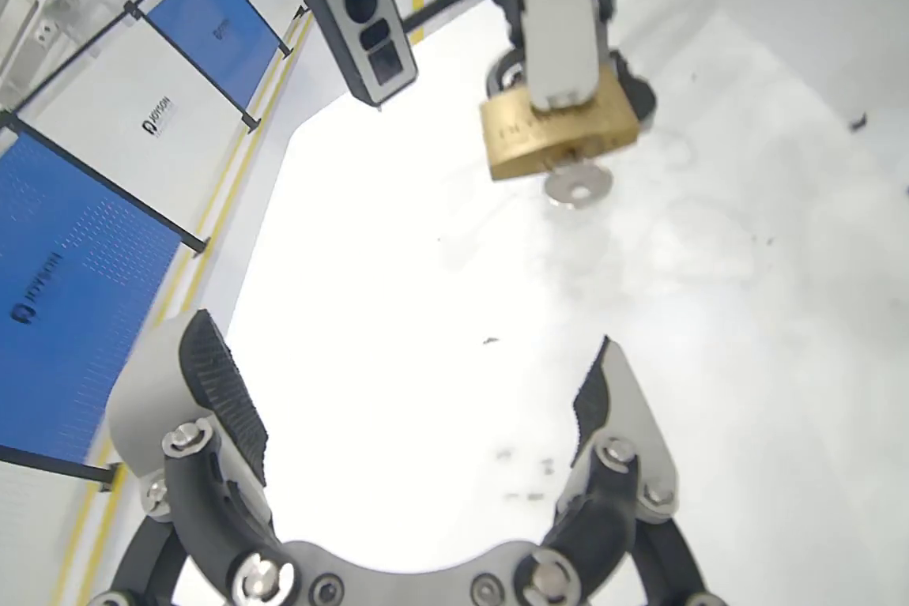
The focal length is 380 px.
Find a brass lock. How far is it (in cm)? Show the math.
Pixel: (529, 141)
Edges: (483, 139), (630, 105)
Apparent span = √((630 - 483)² + (139 - 105)²) = 151 px
Actual span ≈ 4.5 cm
Depth = focal length · actual span / apparent span = 380 · 4.5 / 151 = 11.3 cm
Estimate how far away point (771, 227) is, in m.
0.205
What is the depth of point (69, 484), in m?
1.568
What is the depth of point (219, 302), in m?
2.011
